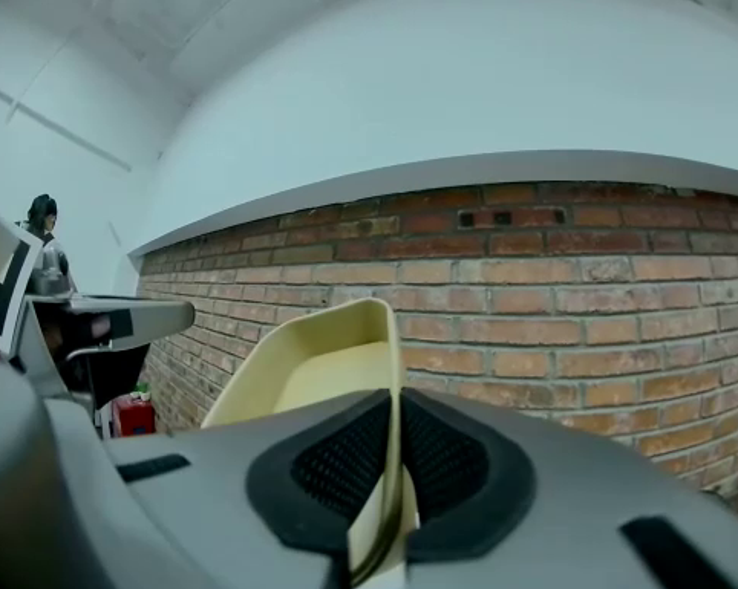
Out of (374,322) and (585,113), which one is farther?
(585,113)

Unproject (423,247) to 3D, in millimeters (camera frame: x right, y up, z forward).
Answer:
(113, 100, 468)

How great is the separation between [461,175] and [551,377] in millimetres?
402

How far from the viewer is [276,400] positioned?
169 mm

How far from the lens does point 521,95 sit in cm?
28.2

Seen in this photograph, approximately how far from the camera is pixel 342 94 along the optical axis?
0.484 m

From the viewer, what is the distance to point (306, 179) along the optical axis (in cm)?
46.3

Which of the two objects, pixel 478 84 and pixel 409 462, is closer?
pixel 409 462

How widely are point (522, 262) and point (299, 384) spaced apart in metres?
0.416

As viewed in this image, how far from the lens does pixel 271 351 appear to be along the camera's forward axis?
17.8cm

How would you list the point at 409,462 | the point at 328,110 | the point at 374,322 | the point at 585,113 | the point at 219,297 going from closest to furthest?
the point at 409,462 → the point at 374,322 → the point at 585,113 → the point at 328,110 → the point at 219,297

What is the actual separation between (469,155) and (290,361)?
38.3 cm

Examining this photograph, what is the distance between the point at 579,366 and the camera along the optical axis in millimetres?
301

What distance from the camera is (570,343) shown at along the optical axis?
315 millimetres

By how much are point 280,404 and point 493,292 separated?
15.09 inches

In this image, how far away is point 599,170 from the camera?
0.842 feet

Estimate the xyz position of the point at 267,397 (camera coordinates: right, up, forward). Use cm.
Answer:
(-7.9, -7.9, 16.7)

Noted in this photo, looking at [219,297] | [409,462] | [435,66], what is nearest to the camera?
[409,462]

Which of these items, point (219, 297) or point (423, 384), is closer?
point (423, 384)

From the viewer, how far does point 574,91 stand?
0.234 meters

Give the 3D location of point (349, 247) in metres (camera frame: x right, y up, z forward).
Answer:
(-0.047, 0.114, 0.552)

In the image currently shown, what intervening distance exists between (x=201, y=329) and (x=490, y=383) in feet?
3.168

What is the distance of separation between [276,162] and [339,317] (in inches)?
21.52
